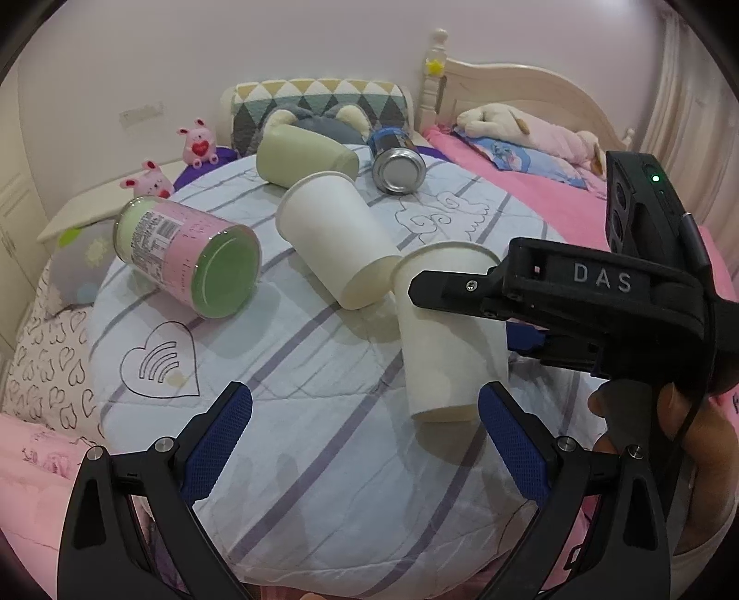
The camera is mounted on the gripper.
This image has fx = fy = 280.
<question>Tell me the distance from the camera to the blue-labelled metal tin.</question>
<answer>289 millimeters</answer>
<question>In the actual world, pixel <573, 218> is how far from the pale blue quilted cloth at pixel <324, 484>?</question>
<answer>980 millimeters</answer>
